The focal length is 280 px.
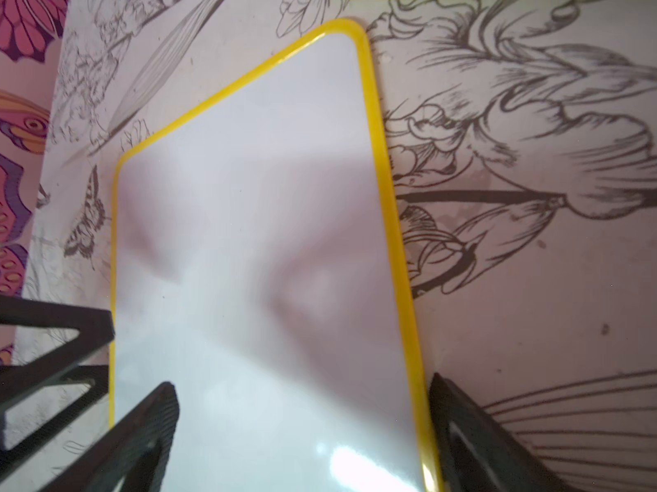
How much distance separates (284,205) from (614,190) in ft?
0.38

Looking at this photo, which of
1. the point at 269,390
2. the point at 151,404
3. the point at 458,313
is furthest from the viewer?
the point at 269,390

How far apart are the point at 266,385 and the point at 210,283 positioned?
60 mm

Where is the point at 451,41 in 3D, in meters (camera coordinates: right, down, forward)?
(0.047, -0.074, 0.111)

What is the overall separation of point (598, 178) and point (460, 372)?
0.07 m

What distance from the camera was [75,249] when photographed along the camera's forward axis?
0.24 meters

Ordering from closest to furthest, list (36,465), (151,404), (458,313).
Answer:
(151,404) < (458,313) < (36,465)

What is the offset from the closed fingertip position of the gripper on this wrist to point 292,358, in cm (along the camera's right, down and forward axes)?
(-0.8, -0.1, 3.1)

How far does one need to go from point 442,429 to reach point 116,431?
3.77 inches

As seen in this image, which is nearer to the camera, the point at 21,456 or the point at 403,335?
the point at 403,335

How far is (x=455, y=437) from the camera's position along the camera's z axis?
8.8 centimetres

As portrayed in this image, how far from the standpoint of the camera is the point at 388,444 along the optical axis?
10.6 centimetres

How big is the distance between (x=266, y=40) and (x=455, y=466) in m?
0.20

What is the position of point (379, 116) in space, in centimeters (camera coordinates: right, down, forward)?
(2.1, -5.2, 12.0)

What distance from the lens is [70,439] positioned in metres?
0.21

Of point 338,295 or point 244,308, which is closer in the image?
point 338,295

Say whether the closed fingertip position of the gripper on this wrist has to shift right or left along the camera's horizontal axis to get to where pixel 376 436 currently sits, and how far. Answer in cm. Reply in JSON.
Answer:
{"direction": "right", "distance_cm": 2.6}

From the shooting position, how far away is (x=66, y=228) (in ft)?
0.82

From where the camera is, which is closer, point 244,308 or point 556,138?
point 556,138

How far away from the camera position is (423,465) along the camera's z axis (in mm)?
100

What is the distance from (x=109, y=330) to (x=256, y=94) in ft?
0.45

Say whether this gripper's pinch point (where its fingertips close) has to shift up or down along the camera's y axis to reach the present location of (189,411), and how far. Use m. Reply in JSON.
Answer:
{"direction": "down", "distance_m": 0.039}

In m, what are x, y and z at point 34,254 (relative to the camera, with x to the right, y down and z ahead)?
(-0.335, 0.009, 0.283)

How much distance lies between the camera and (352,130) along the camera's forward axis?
12.4cm

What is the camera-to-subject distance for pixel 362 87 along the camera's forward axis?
0.12m

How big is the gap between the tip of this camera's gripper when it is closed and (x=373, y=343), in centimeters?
3.3

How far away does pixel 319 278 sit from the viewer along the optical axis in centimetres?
12.4
